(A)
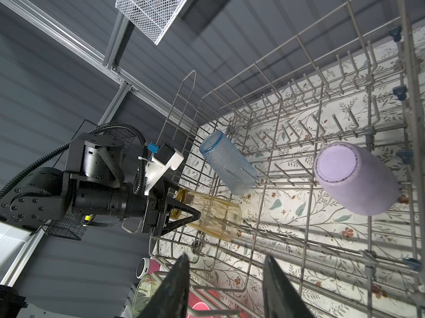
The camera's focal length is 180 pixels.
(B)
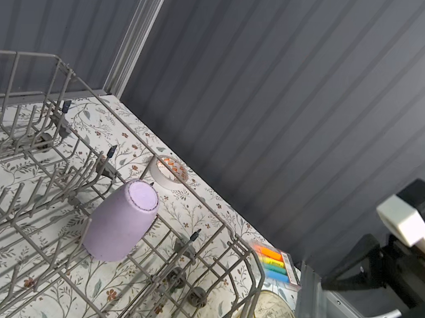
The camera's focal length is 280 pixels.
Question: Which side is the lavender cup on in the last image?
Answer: Left.

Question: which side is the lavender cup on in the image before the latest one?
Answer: Right.

